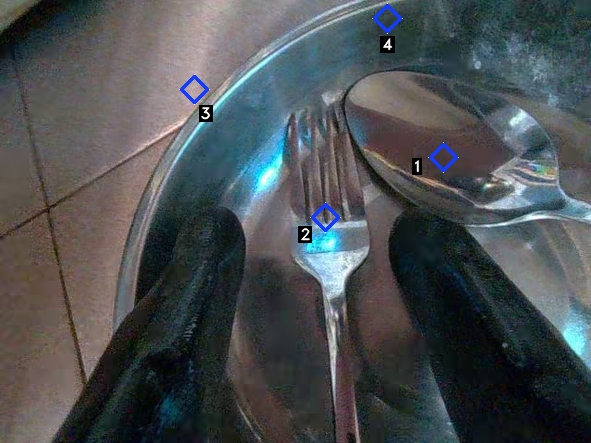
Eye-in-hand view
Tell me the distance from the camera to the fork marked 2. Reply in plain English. Around 11.1 centimetres.
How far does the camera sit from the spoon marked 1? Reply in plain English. Roughly 11.0 centimetres from the viewpoint.
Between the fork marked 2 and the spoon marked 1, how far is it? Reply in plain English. It comes to 3.9 centimetres.
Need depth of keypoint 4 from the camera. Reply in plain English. It's roughly 11.4 centimetres from the lens.
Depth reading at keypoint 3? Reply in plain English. Roughly 15.8 centimetres from the viewpoint.
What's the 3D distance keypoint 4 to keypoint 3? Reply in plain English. I get 8.4 centimetres.
